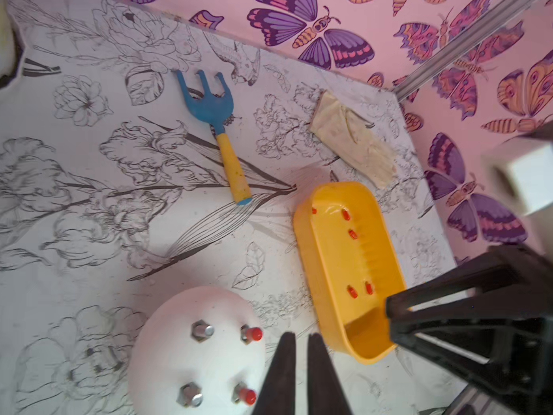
Prompt: How far does the camera sit from pixel (184, 85) (mm)? Answer in a sentence.
Response: It's about 396mm away.

Prompt: From the camera's point of view, is pixel (552, 25) more than 300mm away? Answer yes or no.
Response: Yes.

Prompt: Who's closer to the camera, pixel (75, 370) or pixel (528, 123)? Answer in a sentence.
Response: Pixel (75, 370) is nearer.

Prompt: From the camera's point of view, which is nearer: pixel (288, 98) or pixel (257, 252)? Tell me briefly.
Response: pixel (257, 252)

Prompt: Pixel (552, 25) from pixel (184, 85), distance (mm)? Tell me briefly.
Response: Close to 771mm.

Prompt: What depth would a depth sensor at the camera report for pixel (36, 211) (mm)? Tell me briefly.
Response: 290mm or so.

